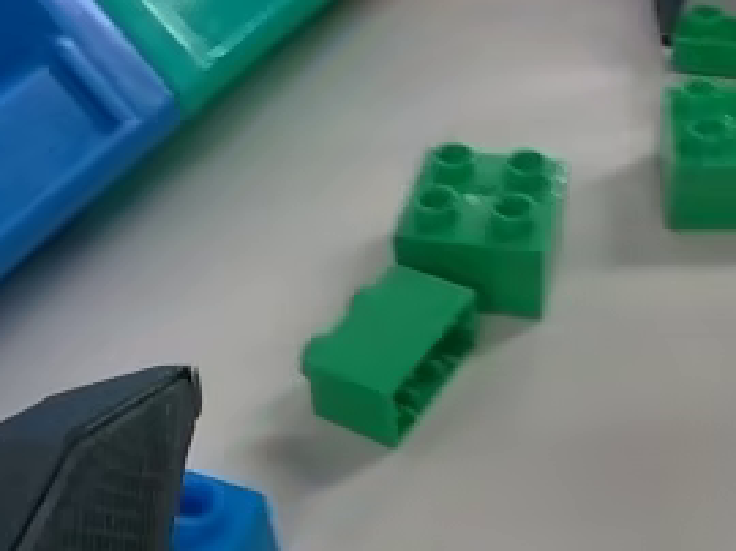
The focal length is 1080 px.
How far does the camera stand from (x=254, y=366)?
227mm

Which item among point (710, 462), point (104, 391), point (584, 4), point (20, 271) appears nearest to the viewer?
point (104, 391)

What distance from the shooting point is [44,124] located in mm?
229

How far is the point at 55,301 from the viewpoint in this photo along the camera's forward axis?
0.25 metres

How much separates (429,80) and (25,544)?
0.25 meters

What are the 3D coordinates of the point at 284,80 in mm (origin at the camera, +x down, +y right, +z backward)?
(-54, -22, -309)

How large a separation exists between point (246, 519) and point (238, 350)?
0.06m

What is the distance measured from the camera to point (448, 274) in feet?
0.75

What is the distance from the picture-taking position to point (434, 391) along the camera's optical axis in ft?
0.70

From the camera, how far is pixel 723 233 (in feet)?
0.79

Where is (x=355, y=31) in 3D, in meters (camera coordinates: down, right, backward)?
(-0.072, -0.003, -0.326)

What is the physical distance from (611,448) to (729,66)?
0.14 metres

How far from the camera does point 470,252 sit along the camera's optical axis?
0.22 m

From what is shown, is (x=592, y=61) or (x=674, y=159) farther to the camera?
(x=592, y=61)

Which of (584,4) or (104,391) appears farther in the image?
(584,4)

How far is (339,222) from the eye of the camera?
260 millimetres

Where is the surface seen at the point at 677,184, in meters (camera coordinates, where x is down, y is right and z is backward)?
(-0.021, 0.069, -0.237)

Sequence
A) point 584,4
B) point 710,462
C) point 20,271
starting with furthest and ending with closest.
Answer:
point 584,4, point 20,271, point 710,462

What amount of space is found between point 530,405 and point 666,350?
3.1 centimetres

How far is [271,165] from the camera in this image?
281 mm

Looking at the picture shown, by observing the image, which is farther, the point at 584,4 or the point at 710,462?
the point at 584,4

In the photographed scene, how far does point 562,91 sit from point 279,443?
0.14 metres

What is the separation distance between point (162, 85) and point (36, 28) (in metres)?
0.03
